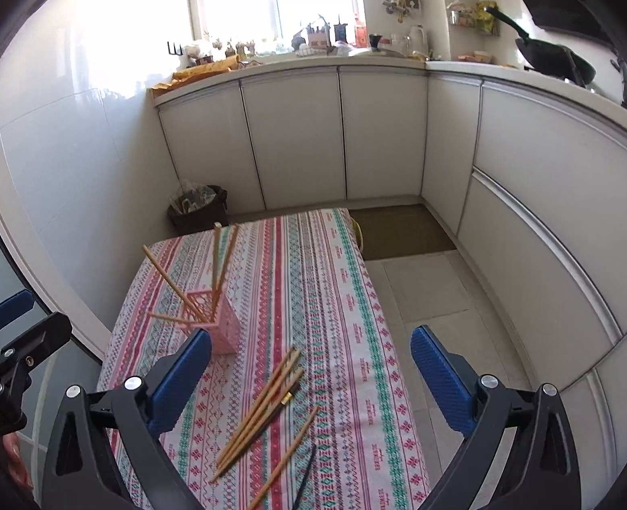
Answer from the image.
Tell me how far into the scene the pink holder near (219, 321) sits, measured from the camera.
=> 336 mm.
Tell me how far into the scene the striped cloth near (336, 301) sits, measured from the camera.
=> 463 mm.
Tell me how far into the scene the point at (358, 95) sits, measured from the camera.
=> 868 mm.
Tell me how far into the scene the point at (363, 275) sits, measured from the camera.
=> 505 mm.
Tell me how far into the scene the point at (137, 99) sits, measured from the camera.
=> 650 mm.
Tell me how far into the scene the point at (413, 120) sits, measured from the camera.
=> 936 mm.
